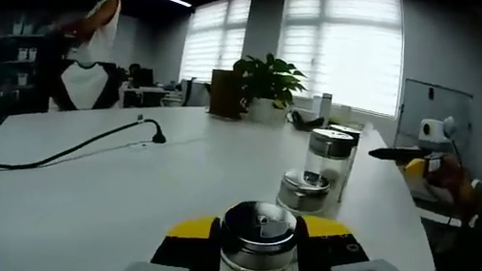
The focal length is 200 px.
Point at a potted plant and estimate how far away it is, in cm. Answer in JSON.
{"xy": [269, 80], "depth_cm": 99.0}
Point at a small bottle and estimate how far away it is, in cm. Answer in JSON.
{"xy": [257, 229], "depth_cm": 10.7}
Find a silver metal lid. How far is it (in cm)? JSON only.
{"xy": [331, 144], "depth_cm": 22.2}
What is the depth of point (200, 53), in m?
3.790
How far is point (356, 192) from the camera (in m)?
0.357
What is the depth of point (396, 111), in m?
1.979
